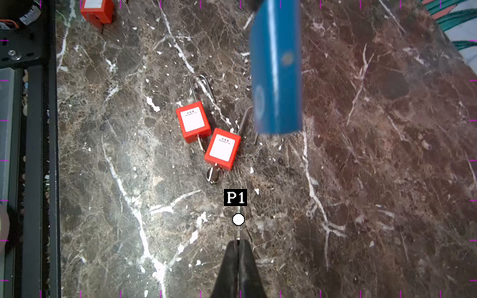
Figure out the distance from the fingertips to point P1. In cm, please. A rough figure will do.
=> approximately 13 centimetres
